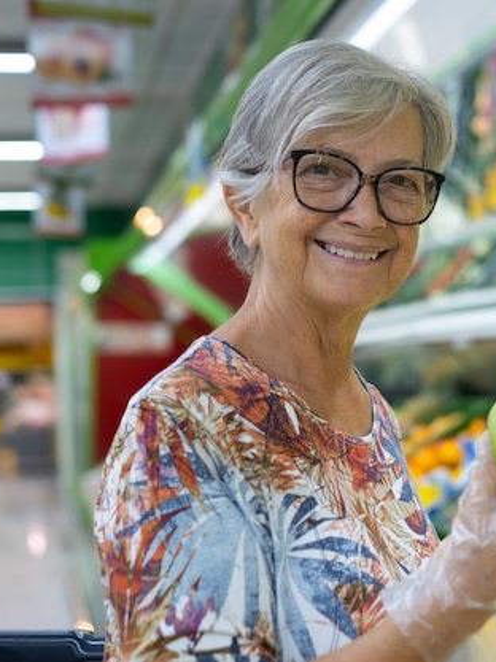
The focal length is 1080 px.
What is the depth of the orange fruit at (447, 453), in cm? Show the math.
Endpoints: (452, 438), (452, 468)
Real span ≈ 11.6 cm
Span in pixels = 468 - 438 = 30 px
Depth = focal length * real span / span in pixels = 1080 * 11.6 / 30 = 417.6 cm
